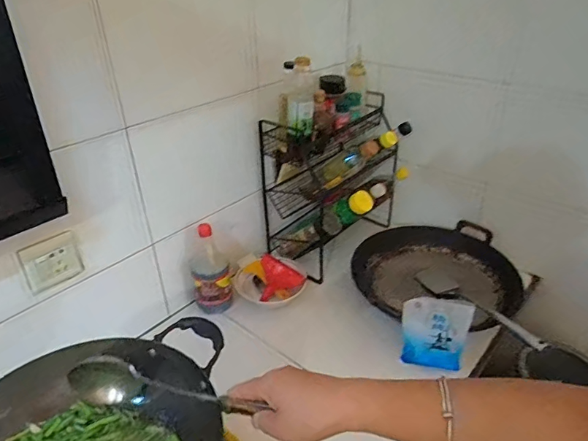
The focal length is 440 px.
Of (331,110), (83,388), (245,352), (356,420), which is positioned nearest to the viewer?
(356,420)

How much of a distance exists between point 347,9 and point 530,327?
3.374 ft

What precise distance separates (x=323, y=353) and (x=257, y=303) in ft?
0.617

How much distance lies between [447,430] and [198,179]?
0.873m

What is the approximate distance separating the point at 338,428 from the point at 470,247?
849 millimetres

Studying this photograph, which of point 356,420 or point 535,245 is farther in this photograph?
point 535,245

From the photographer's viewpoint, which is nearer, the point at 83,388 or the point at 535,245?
the point at 83,388

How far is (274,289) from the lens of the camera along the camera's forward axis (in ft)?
3.440

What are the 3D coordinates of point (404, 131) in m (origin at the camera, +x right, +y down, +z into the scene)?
(0.282, -0.227, 1.136)

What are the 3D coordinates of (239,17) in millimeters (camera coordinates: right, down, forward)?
(-112, -416, 910)

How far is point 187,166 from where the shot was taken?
1104mm

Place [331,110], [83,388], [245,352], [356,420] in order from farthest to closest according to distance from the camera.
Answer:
[331,110], [245,352], [83,388], [356,420]

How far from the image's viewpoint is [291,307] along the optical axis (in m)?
1.045

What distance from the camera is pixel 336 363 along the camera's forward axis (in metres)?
1.003

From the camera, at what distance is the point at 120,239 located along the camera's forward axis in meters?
0.868

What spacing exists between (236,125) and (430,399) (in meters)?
0.809

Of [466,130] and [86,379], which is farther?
[466,130]

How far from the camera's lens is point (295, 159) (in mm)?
1035

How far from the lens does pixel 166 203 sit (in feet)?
3.693

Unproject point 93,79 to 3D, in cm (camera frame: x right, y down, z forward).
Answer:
(-32.8, -23.1, 72.5)

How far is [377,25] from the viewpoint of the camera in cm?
117.3

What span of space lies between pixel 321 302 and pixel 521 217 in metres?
0.533

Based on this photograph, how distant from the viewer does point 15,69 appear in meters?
0.575
